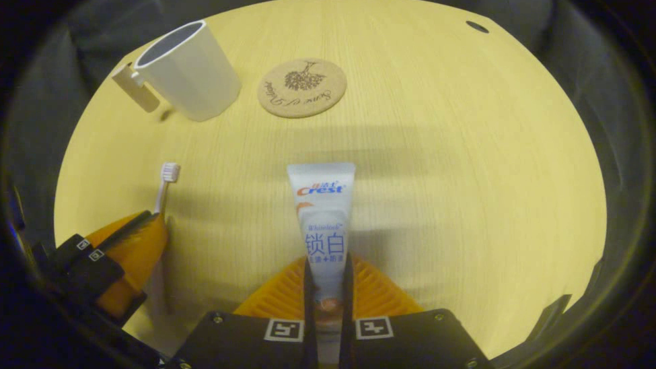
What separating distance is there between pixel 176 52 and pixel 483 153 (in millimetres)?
268

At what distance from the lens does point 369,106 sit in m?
0.18

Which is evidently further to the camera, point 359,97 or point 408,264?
point 359,97

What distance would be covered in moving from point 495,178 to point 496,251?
7.1 cm

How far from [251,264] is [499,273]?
20.2 centimetres

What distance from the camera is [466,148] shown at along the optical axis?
0.541 feet

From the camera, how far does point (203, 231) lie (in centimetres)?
15.7

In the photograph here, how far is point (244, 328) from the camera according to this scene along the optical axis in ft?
0.21

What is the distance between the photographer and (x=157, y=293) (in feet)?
0.45

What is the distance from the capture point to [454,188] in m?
0.15

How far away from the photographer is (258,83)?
0.676ft

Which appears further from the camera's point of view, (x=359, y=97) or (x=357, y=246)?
(x=359, y=97)

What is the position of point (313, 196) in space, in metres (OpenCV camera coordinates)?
(-0.009, 0.008, 0.142)

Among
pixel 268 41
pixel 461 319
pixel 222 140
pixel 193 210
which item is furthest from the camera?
pixel 268 41

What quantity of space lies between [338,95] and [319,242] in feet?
0.47

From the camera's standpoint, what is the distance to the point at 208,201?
0.543ft

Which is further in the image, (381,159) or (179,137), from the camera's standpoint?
(179,137)

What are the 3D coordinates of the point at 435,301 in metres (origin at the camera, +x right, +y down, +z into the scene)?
(0.081, 0.097, 0.128)

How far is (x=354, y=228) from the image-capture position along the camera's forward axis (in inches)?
5.96

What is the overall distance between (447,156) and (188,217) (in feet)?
0.74

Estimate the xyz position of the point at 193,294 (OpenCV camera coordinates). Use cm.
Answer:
(-11.4, 10.5, 13.9)

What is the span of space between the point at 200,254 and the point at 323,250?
0.10 meters

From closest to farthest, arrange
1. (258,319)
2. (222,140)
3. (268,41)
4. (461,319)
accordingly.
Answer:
(258,319), (461,319), (222,140), (268,41)
